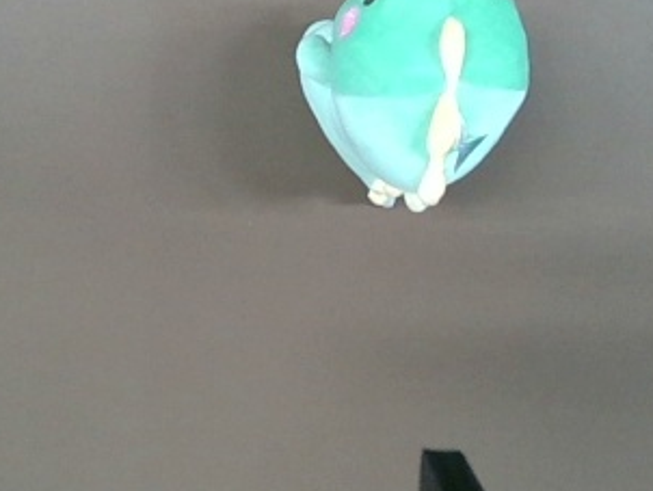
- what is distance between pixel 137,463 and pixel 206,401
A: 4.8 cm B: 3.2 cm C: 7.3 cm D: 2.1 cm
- C
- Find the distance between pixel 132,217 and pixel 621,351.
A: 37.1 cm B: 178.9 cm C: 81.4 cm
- A
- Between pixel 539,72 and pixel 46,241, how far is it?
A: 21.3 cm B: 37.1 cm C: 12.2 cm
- B
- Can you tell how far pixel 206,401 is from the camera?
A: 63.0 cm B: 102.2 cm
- A
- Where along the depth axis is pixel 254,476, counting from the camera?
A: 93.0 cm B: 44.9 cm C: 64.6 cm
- C
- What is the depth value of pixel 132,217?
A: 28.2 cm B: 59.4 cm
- B
